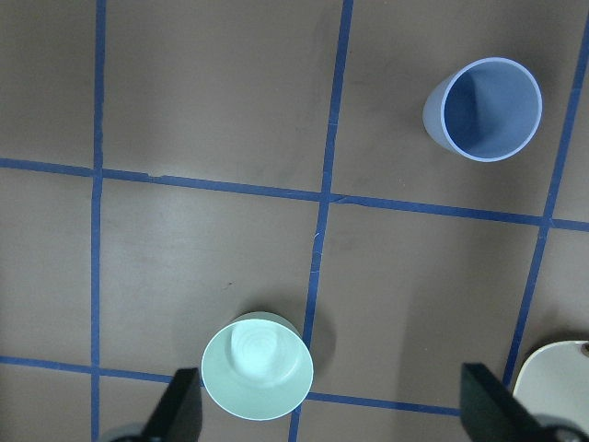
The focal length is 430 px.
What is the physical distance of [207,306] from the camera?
0.49 meters

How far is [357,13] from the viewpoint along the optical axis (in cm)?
41.5

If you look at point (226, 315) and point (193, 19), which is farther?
point (226, 315)

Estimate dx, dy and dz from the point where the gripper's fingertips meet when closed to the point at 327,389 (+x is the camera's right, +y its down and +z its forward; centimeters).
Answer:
(2.1, 14.4, 34.5)

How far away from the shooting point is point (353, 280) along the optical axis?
474 mm

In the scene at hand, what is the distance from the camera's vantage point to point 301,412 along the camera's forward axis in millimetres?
512

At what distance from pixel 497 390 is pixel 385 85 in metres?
0.36

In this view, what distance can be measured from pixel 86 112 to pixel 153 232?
0.14 metres

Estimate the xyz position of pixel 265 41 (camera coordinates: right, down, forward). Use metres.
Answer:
(-0.034, -0.175, 0.423)

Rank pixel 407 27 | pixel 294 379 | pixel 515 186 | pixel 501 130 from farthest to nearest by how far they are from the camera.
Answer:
pixel 294 379, pixel 515 186, pixel 407 27, pixel 501 130

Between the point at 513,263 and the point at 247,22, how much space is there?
0.38 meters

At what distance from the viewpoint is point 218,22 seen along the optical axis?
1.381 feet

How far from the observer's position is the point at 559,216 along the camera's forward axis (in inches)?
17.79

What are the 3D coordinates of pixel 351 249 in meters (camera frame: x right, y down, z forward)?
(0.056, 0.034, 0.466)

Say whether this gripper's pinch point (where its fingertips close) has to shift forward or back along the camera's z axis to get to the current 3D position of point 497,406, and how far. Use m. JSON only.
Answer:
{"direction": "back", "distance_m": 0.042}

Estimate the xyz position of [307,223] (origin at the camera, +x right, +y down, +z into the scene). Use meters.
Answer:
(0.008, 0.006, 0.462)

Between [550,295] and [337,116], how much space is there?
30.8cm

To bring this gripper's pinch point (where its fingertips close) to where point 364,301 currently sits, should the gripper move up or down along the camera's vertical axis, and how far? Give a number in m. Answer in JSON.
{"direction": "down", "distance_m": 0.034}

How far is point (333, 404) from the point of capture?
20.02 inches

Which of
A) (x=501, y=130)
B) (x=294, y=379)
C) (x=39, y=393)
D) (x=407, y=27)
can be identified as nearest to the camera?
(x=501, y=130)

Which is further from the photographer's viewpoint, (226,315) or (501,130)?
(226,315)

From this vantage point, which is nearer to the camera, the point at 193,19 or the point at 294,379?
the point at 193,19

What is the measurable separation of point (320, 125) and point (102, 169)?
23.8cm

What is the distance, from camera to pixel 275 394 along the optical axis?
48.8 centimetres

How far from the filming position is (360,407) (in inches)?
20.01

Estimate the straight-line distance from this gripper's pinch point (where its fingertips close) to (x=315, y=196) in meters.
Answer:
0.31

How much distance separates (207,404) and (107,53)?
0.41 m
